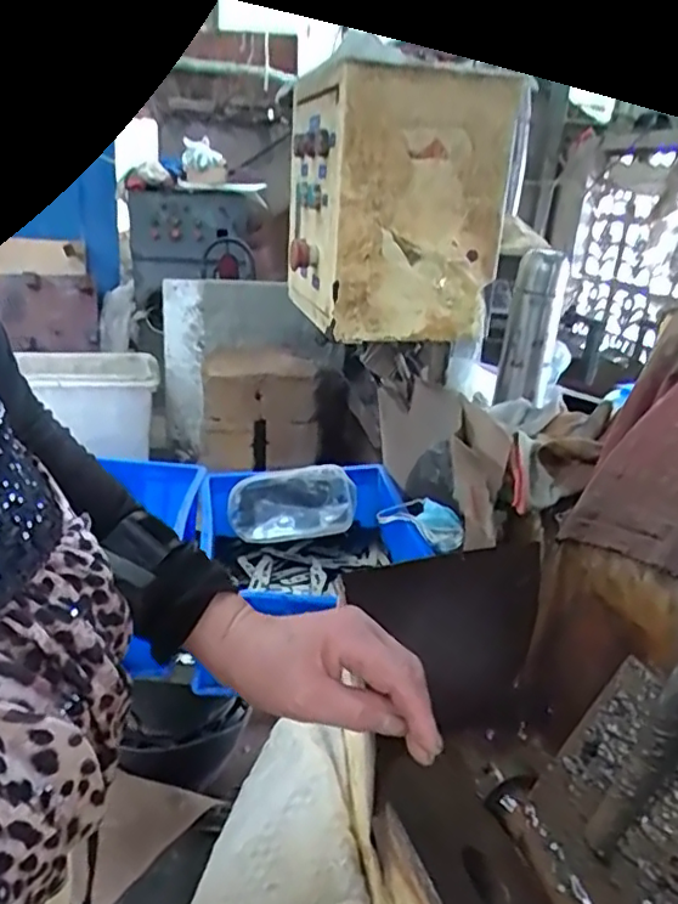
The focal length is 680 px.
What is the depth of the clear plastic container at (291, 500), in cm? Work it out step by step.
Endpoints: (226, 513), (356, 497)
True size ≈ 20.4 cm
Apparent size = sqrt((356 - 226)^2 + (513 - 497)^2) = 131 px
Depth = focal length * true size / apparent size = 680 * 20.4 / 131 = 105.9 cm
